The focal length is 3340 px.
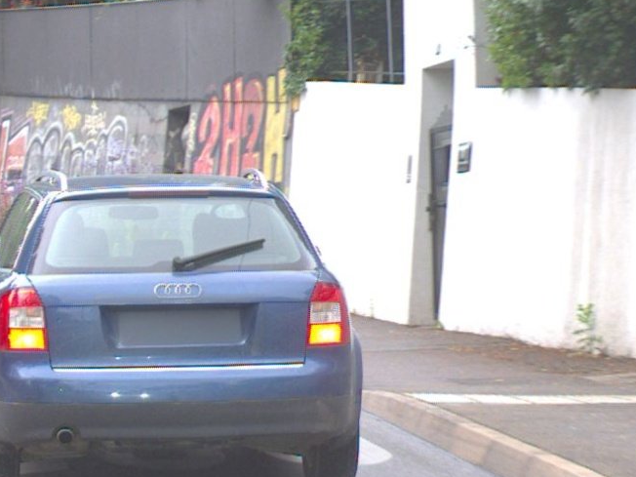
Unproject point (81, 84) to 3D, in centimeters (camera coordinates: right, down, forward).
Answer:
(-321, -207, 4526)

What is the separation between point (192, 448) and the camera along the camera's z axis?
13699mm

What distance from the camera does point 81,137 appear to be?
1774 inches

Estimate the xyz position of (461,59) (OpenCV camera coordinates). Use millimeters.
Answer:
(1257, -1563, 29222)

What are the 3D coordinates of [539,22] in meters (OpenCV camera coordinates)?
(1.59, -1.54, 23.98)

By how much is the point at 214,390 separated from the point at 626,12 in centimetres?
1034

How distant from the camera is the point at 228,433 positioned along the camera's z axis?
13676 mm

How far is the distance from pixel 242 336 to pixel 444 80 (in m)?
16.1

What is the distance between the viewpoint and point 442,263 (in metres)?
29.5

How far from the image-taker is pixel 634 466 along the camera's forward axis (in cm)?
1460

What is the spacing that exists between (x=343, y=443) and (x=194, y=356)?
2.33 feet

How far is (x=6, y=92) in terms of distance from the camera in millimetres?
49201

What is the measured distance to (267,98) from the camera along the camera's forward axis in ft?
120

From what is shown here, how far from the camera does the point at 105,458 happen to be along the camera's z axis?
45.7 ft

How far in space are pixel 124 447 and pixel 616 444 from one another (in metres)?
3.11

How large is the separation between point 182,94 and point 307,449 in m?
26.8

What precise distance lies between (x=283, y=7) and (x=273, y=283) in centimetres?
2197

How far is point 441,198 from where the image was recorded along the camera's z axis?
29567mm
